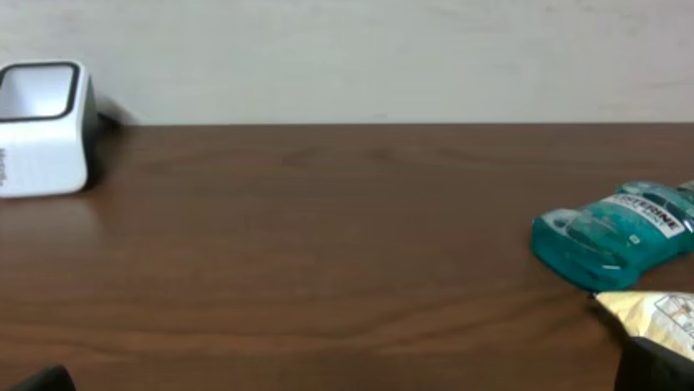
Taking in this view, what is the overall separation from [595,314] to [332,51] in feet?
1.158

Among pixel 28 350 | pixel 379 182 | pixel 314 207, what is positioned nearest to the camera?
pixel 28 350

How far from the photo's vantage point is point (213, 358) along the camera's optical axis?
30.9 centimetres

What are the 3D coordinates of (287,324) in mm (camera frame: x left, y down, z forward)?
(38, 81, 335)

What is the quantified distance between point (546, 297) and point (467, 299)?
54mm

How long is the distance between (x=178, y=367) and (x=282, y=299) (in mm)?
81

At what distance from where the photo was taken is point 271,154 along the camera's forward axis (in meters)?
0.535

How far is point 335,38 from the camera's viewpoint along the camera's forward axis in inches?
21.67

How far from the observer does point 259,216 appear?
0.439 m

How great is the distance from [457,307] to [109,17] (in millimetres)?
435

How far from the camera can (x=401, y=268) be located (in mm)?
388

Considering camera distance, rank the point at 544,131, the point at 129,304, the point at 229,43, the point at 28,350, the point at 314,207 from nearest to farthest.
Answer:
the point at 28,350
the point at 129,304
the point at 314,207
the point at 229,43
the point at 544,131

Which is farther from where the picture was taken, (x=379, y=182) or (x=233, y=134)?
(x=233, y=134)

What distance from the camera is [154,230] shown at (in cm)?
41.7

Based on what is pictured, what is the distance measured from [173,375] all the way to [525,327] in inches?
8.50

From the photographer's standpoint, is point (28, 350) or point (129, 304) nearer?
point (28, 350)

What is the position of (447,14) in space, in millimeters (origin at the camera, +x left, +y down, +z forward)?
(-101, -183, 545)

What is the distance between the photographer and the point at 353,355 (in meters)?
0.315

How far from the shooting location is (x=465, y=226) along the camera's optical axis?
43.9cm

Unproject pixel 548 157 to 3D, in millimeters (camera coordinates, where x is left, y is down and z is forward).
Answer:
(-205, -38, 553)

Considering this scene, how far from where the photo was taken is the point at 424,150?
21.86 inches

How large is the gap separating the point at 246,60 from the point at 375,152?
165 mm

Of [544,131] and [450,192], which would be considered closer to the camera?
[450,192]
